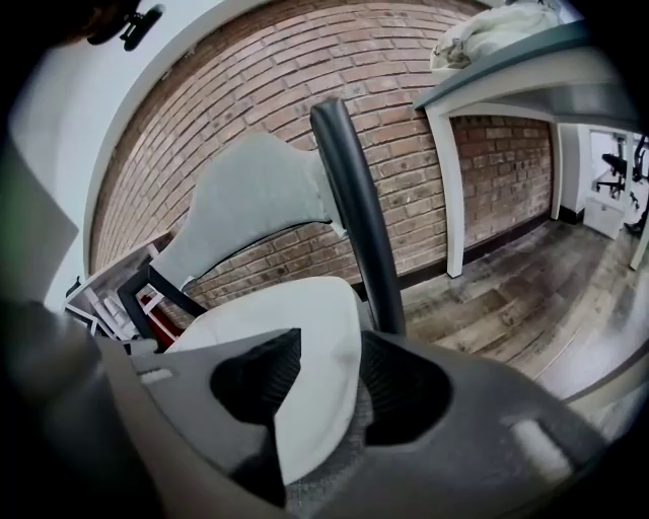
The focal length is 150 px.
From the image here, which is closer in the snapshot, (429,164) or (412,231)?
(429,164)

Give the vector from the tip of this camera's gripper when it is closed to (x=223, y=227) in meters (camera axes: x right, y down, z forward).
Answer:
(-0.271, -0.126, 0.256)

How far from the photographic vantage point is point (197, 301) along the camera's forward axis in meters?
0.803

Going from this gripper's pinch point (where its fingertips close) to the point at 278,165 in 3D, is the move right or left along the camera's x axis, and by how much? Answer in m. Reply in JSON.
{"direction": "left", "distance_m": 0.094}

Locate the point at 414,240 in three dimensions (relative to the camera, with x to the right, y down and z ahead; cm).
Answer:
(37.0, -6.0, 59.5)

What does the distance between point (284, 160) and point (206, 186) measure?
24.9 cm

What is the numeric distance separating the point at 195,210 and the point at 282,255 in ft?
1.219

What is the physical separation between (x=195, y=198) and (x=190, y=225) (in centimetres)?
7.9

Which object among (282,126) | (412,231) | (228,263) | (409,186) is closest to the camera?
(282,126)

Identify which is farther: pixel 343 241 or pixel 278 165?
pixel 343 241

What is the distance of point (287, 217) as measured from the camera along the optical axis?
33.7 cm

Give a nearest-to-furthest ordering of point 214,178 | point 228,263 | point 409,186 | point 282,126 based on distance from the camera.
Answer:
1. point 214,178
2. point 282,126
3. point 409,186
4. point 228,263

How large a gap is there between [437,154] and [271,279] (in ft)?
2.868

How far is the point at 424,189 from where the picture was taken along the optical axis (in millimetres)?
495

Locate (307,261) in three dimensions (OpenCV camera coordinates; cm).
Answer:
(-8.2, 2.7, 64.9)

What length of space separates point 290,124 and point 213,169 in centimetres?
28.8

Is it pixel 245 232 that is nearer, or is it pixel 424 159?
pixel 245 232

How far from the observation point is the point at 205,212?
13.44 inches

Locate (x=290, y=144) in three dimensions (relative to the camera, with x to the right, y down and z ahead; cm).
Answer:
(-12.2, -37.1, 44.1)

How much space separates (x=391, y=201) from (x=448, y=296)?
1.592 ft

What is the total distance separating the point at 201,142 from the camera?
0.411 m

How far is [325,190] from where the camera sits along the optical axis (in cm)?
21.6

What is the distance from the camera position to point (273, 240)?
60.6cm

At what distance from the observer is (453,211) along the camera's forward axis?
0.481 meters

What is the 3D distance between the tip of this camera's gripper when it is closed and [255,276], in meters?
0.681

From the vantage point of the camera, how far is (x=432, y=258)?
2.076 ft

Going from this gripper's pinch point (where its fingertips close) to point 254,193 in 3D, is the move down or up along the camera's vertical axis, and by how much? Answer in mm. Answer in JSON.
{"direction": "up", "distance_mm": 202}
